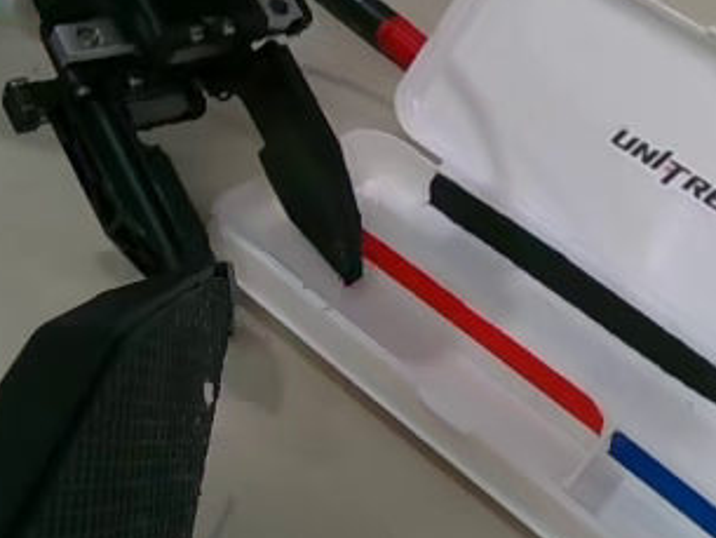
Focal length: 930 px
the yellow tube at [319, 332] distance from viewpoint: not in view
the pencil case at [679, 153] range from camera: 26.9 cm
